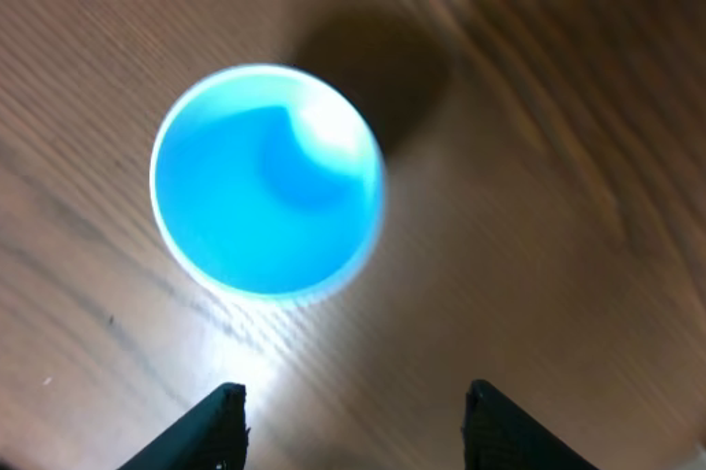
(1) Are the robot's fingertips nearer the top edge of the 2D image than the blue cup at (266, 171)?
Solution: no
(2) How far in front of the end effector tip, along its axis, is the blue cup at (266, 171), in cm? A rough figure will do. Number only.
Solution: 14
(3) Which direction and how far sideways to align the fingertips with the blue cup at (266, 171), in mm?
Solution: 38 to the left
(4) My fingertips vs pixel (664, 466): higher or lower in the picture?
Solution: higher
